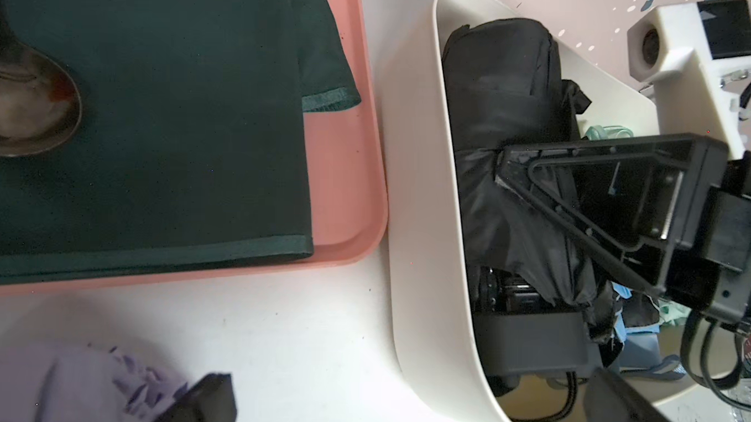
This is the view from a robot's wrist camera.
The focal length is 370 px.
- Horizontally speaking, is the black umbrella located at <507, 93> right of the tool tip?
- yes
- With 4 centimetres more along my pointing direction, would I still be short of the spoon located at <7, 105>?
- yes
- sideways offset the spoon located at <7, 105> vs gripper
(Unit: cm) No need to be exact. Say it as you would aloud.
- left: fifteen centimetres
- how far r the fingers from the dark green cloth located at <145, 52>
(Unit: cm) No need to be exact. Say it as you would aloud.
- nineteen centimetres
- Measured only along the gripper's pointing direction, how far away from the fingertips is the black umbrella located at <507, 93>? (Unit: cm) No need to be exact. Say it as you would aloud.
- twelve centimetres
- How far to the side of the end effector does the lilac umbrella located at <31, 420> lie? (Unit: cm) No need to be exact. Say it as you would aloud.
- left: ten centimetres
